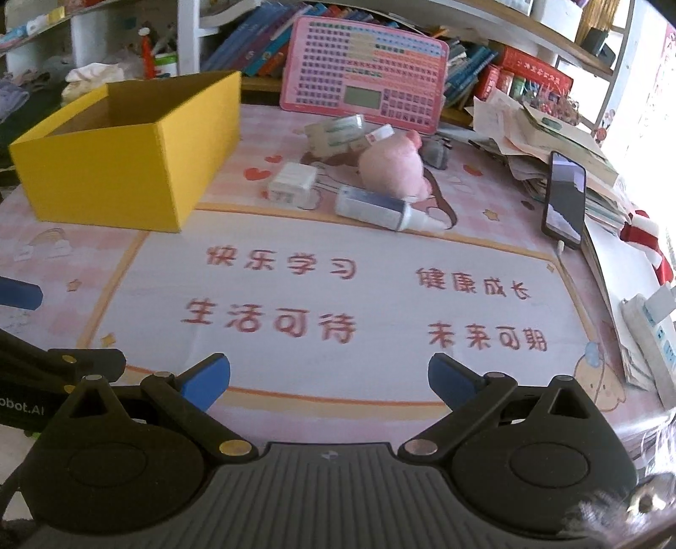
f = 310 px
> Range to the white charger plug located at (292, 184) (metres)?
It's about 0.324 metres away.
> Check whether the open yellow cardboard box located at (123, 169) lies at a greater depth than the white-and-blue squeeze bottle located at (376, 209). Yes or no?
no
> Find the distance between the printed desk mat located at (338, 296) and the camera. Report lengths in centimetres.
26.5 centimetres or so.
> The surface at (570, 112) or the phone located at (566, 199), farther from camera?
Looks like the surface at (570, 112).
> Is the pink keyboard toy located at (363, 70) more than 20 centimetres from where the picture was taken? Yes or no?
yes
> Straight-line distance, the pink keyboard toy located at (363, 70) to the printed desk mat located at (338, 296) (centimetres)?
49.6 centimetres or so.
